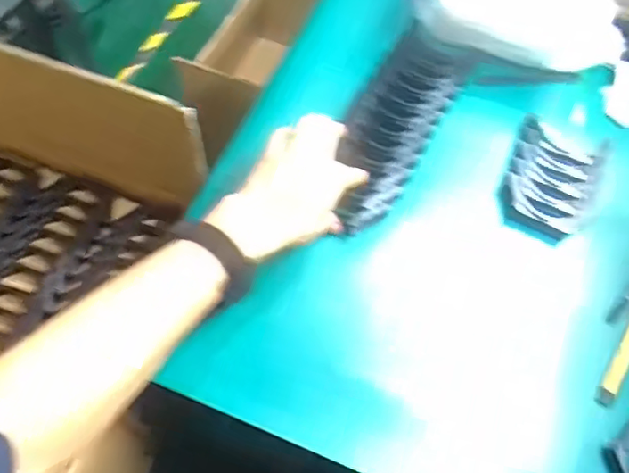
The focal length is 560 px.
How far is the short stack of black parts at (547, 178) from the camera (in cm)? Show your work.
Endpoints: (548, 127), (513, 224)
Physical size ~ 10.8 cm
Size in pixels = sqrt((548 - 513)**2 + (224 - 127)**2) = 103 px
Depth = focal length * physical size / size in pixels = 560 * 10.8 / 103 = 58.7 cm
